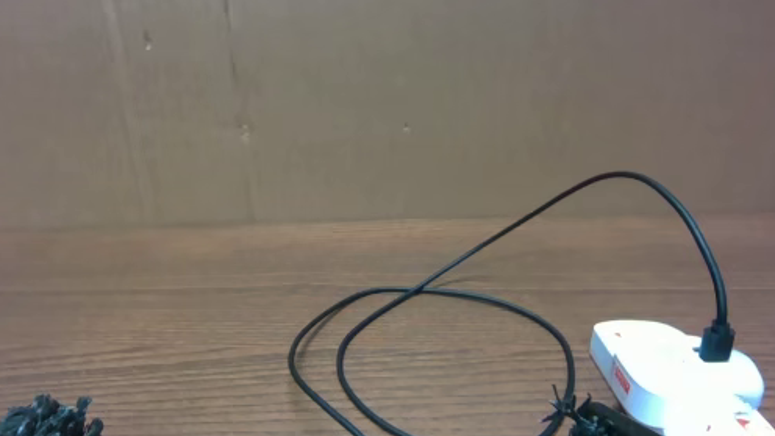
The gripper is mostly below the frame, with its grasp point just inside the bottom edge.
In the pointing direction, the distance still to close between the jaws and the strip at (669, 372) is 6.6 in.
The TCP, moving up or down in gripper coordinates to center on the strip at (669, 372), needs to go 4.8 in down.
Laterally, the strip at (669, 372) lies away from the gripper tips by 7.9 in right.
